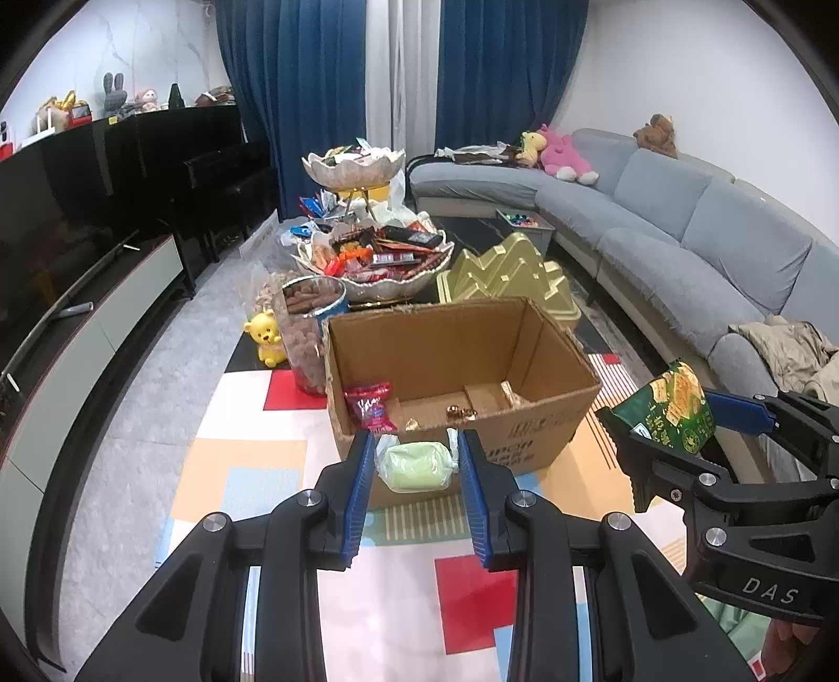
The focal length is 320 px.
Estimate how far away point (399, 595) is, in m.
0.25
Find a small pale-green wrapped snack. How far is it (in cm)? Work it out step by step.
Position in the image: (416, 465)
Edge pixels: (415, 441), (419, 492)
Size in pixels = sqrt((419 - 415)^2 + (492 - 441)^2) = 51 px
Real size: about 1.9 cm
Distance from the camera = focal length * real size / size in pixels = 320 * 1.9 / 51 = 11.9 cm
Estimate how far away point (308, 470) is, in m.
0.35
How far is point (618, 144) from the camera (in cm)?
156.6
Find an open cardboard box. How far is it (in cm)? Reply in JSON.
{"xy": [529, 357], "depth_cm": 37.7}
